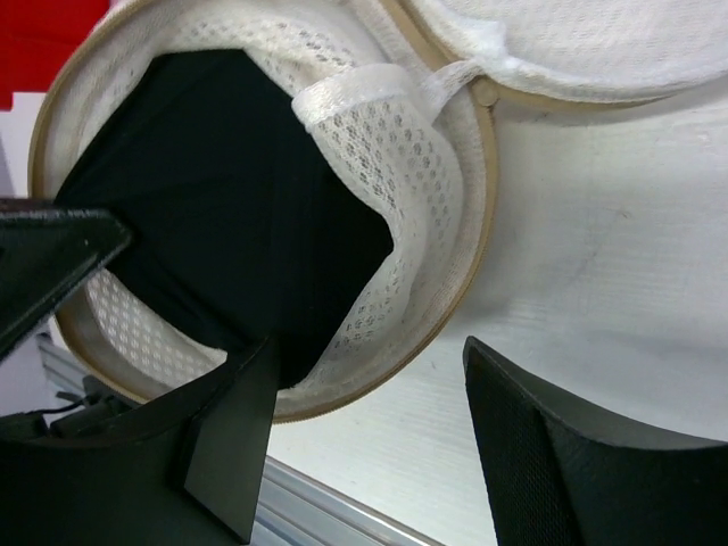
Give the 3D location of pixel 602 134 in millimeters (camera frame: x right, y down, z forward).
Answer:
(77, -49, 150)

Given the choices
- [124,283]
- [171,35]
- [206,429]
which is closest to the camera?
[206,429]

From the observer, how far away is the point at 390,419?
244 millimetres

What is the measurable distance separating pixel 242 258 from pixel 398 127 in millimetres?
65

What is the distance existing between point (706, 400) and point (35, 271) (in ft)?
0.723

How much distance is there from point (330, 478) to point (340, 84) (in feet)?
0.824

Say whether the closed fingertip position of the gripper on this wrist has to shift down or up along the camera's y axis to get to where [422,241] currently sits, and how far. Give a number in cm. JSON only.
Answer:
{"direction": "up", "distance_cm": 3.0}

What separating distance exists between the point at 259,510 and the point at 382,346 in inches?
10.91

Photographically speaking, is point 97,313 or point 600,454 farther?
point 97,313

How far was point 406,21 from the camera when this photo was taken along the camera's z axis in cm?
13.6

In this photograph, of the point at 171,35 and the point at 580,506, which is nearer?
the point at 580,506

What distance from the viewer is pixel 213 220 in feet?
0.471

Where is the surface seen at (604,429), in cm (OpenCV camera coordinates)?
(3.9, 2.5, 7.5)

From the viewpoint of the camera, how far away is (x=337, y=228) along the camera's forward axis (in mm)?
140

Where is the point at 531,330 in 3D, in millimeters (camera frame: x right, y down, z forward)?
(64, 20, 181)

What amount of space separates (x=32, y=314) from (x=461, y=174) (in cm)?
14.3

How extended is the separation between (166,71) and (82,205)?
5.1 cm

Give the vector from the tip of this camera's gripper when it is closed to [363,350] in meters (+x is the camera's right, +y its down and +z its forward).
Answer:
(-0.002, 0.006, 0.003)

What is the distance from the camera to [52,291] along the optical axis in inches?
5.51

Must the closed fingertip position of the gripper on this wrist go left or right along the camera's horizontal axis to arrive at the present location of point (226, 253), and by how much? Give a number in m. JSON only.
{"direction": "left", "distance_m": 0.046}

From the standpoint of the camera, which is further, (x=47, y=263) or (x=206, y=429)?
(x=47, y=263)

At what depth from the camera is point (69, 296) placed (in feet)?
0.467

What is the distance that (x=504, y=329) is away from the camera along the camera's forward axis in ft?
0.620

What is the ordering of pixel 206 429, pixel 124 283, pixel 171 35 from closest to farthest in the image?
pixel 206 429 < pixel 171 35 < pixel 124 283

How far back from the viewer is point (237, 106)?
13.5 centimetres

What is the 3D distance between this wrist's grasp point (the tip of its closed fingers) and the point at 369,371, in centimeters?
1.7

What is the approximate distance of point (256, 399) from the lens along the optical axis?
0.119 m
